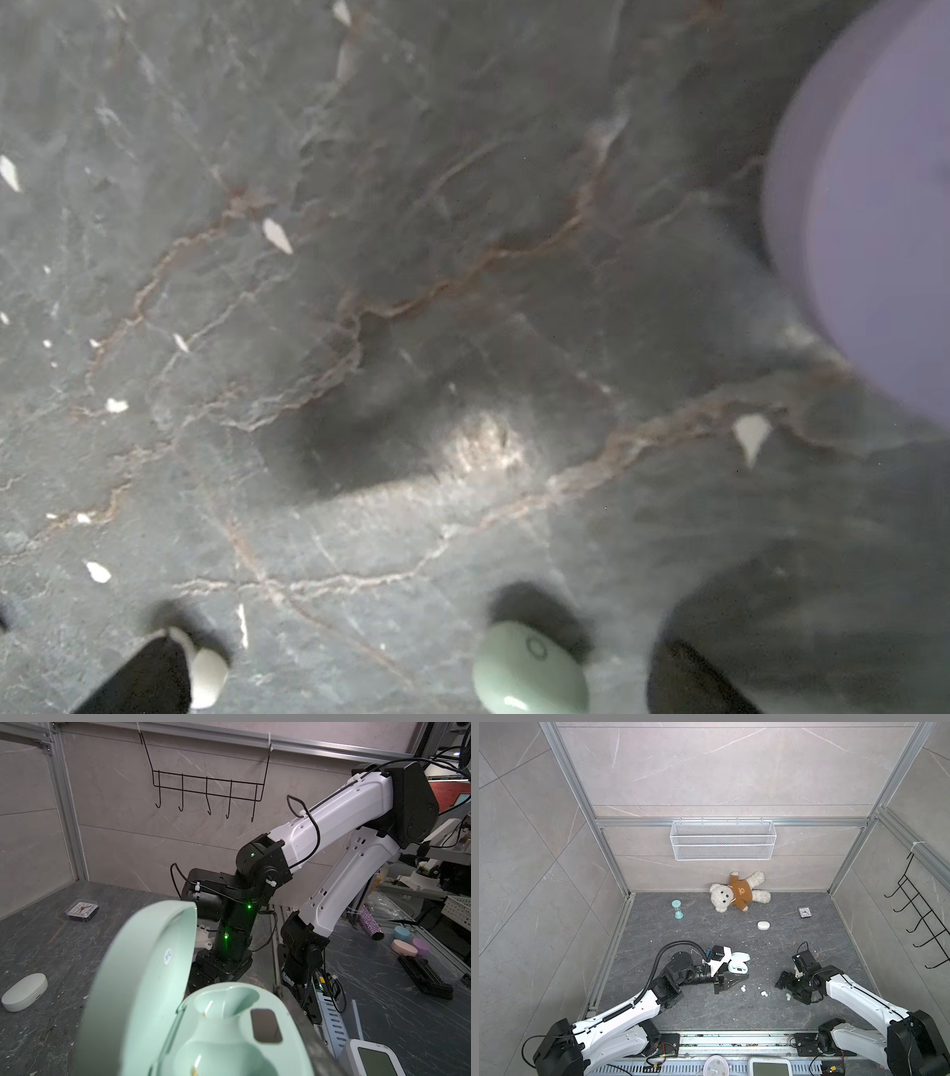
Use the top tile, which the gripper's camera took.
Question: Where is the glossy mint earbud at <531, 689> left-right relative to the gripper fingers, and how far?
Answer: right 21mm

